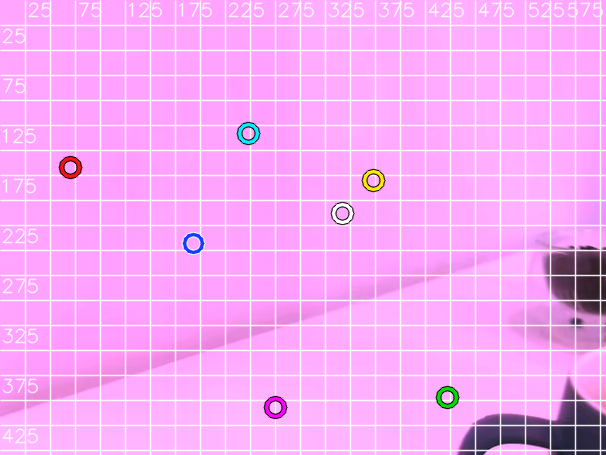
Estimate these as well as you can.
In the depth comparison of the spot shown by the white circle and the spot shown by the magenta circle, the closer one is the spot shown by the magenta circle.
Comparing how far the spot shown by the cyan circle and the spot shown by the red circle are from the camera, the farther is the spot shown by the cyan circle.
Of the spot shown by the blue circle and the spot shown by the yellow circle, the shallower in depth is the spot shown by the blue circle.
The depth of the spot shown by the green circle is 17.3 inches.
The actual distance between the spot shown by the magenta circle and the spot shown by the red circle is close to 9.3 inches.
